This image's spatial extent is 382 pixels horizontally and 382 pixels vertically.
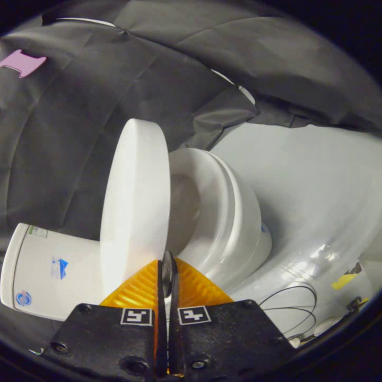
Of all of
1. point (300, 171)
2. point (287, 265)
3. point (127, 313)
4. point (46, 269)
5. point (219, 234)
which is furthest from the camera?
point (300, 171)

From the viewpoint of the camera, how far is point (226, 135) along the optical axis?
1.052 m

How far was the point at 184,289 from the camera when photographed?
0.094 m

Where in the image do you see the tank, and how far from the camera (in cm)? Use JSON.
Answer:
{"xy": [49, 271], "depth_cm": 30.3}

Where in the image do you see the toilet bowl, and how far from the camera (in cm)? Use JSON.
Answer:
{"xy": [231, 222], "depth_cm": 23.2}

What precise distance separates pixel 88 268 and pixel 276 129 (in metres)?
1.047

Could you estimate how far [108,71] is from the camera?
552 mm

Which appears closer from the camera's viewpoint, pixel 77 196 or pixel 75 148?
pixel 75 148

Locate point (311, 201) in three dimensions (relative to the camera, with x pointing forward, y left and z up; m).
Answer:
(0.484, -0.425, -0.040)

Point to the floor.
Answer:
(319, 180)

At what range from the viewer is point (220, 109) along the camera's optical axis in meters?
0.898

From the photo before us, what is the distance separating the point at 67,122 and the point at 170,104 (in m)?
0.560

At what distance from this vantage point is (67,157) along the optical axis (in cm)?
70.8

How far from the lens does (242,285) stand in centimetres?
51.1

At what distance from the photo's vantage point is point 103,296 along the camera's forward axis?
0.353 metres

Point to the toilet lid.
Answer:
(134, 204)

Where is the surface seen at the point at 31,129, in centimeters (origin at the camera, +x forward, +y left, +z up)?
(50.0, 76.2, 36.2)

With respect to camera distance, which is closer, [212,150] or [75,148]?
[75,148]

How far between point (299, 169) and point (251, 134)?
412mm

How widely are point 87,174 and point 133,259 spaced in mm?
896

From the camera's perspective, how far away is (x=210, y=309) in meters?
0.067
